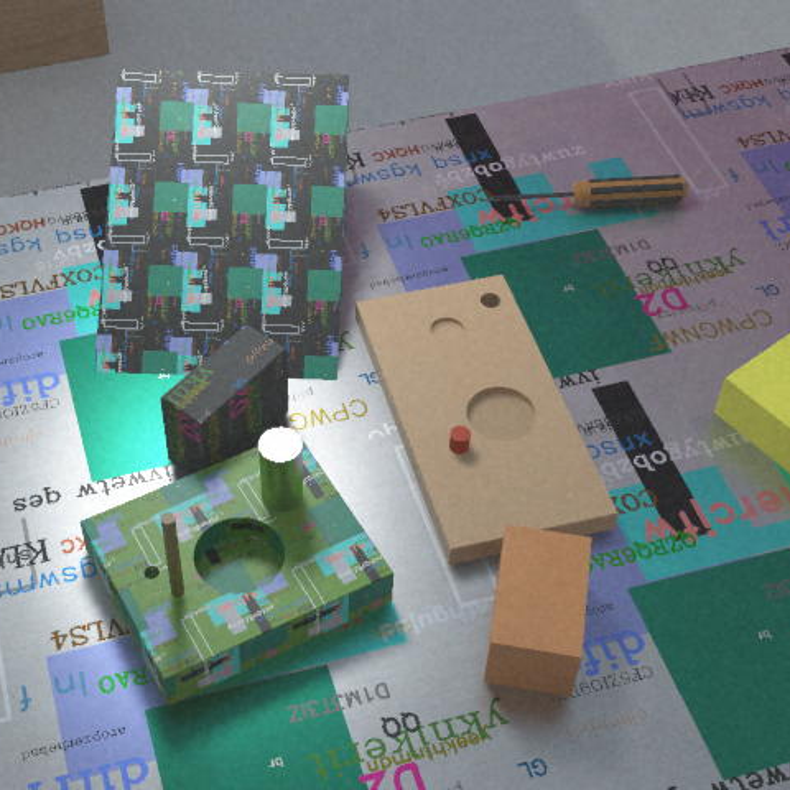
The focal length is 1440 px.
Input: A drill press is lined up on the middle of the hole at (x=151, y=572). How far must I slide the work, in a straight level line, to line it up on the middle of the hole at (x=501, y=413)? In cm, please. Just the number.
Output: 23
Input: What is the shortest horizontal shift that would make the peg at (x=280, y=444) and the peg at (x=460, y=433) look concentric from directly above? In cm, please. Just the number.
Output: 11
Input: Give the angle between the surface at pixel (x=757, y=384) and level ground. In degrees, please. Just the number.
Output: 0
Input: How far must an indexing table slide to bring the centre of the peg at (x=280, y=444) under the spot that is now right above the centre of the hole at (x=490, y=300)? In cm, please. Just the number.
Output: 21
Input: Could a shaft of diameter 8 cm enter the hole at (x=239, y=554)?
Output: No.
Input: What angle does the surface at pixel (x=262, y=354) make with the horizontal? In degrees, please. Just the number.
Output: 1
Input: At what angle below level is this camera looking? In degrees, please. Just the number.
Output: 50
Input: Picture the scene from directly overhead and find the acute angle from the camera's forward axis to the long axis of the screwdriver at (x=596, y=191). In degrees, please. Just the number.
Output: 81
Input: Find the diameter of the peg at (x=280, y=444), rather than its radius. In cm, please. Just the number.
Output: 2
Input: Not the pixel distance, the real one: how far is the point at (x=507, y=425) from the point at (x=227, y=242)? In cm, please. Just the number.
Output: 21
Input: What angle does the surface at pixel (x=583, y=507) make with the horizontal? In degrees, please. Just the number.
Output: 0
